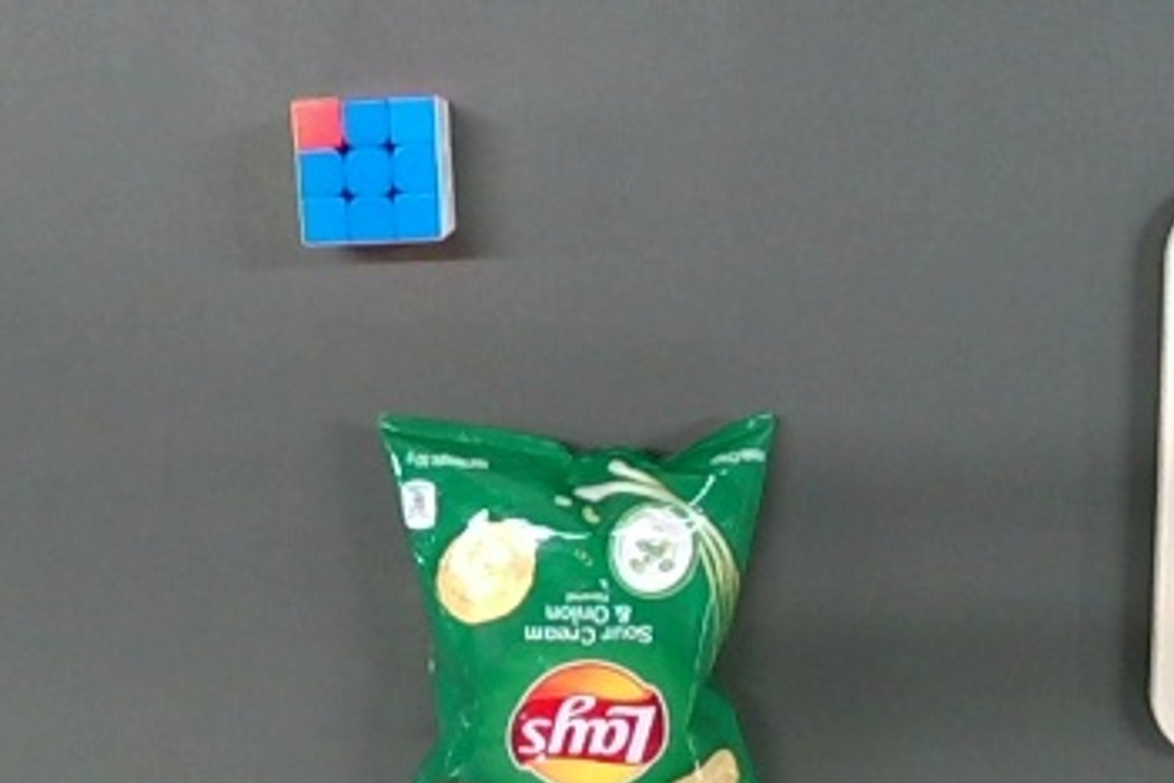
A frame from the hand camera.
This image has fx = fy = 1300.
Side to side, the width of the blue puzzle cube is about 0.059 m.
